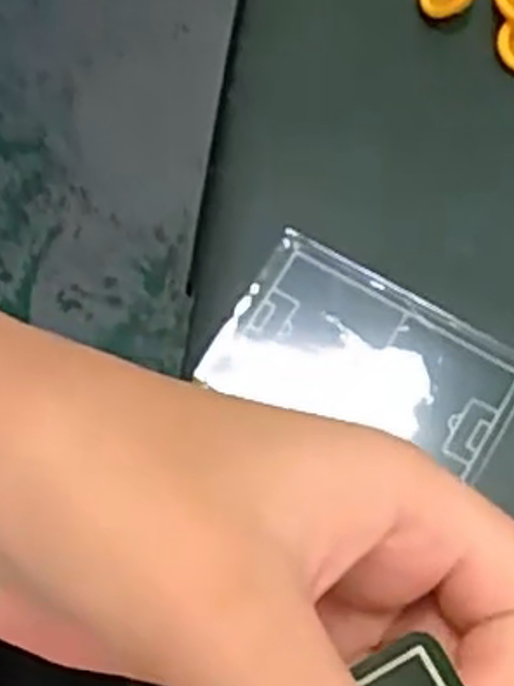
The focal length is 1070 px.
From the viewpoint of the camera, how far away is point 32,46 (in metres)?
1.29

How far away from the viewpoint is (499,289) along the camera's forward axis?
344 mm

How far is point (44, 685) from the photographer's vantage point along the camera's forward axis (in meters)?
0.41

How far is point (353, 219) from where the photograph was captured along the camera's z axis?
14.01 inches

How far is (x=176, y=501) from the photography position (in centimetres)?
16.8

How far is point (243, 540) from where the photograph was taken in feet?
0.55

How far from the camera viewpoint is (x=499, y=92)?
35.9 centimetres

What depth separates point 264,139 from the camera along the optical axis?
0.36 meters

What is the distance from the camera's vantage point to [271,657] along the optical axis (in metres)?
0.16
